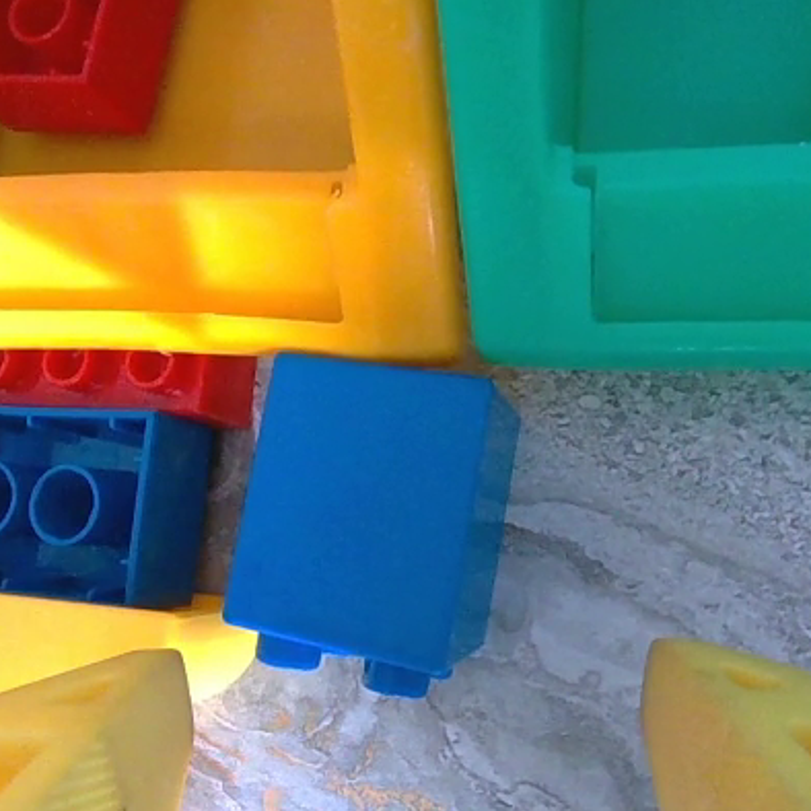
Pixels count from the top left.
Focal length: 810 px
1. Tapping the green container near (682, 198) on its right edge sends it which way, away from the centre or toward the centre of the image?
Toward the centre
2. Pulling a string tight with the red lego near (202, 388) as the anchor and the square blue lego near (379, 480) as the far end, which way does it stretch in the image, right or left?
Right
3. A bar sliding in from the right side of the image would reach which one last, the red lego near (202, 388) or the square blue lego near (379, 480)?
The red lego
